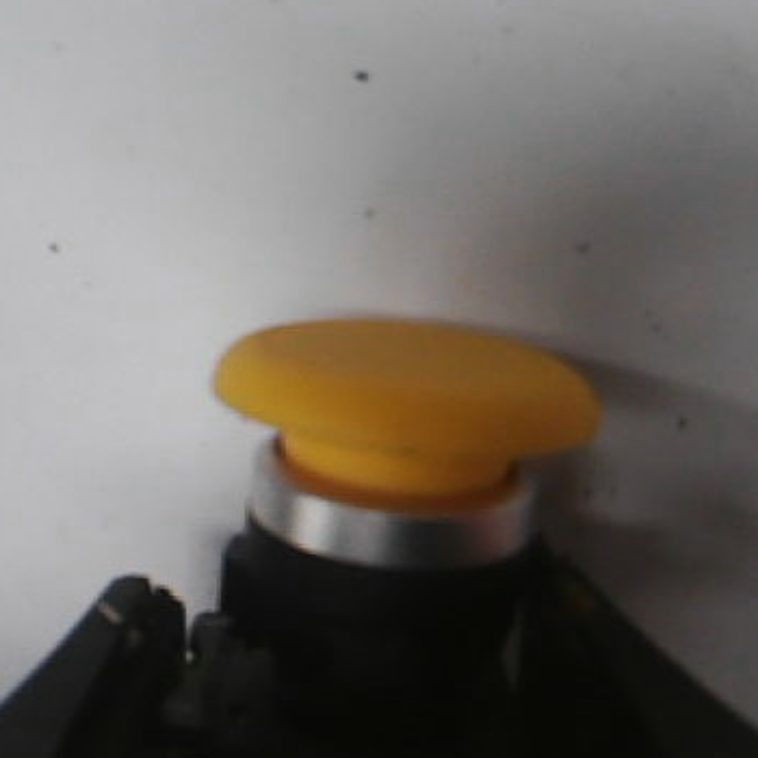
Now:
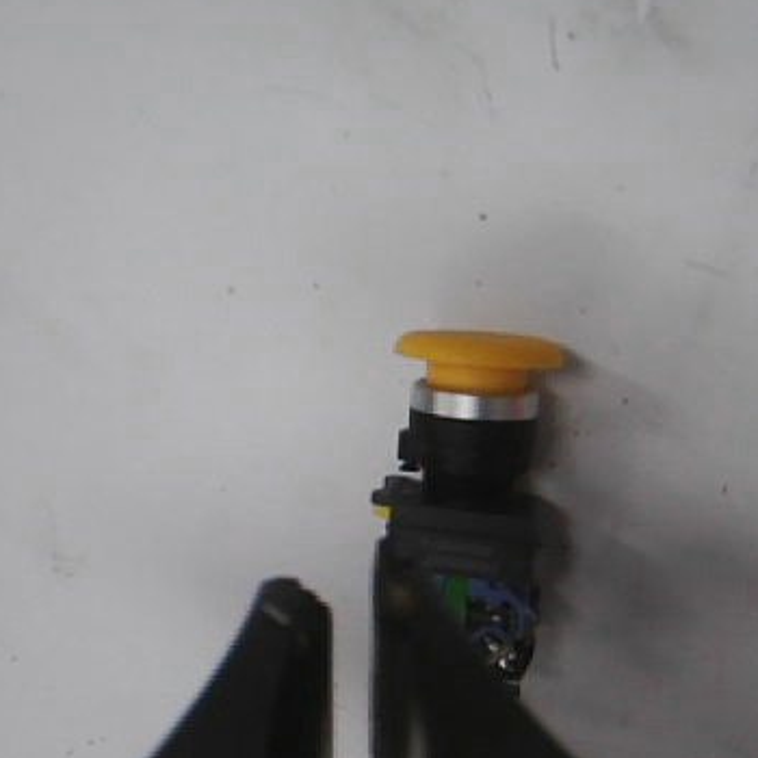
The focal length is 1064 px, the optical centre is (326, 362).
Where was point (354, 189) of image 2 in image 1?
[101, 47]
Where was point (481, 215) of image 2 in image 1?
[360, 73]
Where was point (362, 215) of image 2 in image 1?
[126, 99]
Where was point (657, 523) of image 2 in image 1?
out of view
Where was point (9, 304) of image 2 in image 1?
out of view
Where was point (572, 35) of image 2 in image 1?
out of view
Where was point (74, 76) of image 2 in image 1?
out of view
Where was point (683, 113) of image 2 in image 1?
out of view
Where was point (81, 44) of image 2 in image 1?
out of view
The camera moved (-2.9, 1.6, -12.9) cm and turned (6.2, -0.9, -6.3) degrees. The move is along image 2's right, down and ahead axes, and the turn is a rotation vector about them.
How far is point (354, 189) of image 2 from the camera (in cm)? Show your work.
In image 1: (101, 47)
Lens distortion: small
Without the rotation = (101, 47) rotated by (-6.2, 0.9, 6.3) degrees = (153, 148)
Parallax in x = 153 - 354 = -201 px
Pixels from centre = 153 - 326 = -173 px
Depth = (focal length · move right - pixels from centre · move ahead) / parallax = (1064 · (-2.9) - (-173) · (-12.9)) / (-201) = (-3085.6 - 2231.7) / (-201) = -5317.3 / (-201) = 26.5 cm
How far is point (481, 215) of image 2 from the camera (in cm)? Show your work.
In image 1: (360, 73)
Lens distortion: small
Without the rotation = (360, 73) rotated by (-6.2, 0.9, 6.3) degrees = (400, 199)
Parallax in x = 400 - 481 = -81 px
Pixels from centre = 400 - 326 = 74 px
Depth = (focal length · move right - pixels from centre · move ahead) / parallax = (1064 · (-2.9) - 74 · (-12.9)) / (-81) = (-3085.6 - (-954.6)) / (-81) = -2131 / (-81) = 26.3 cm
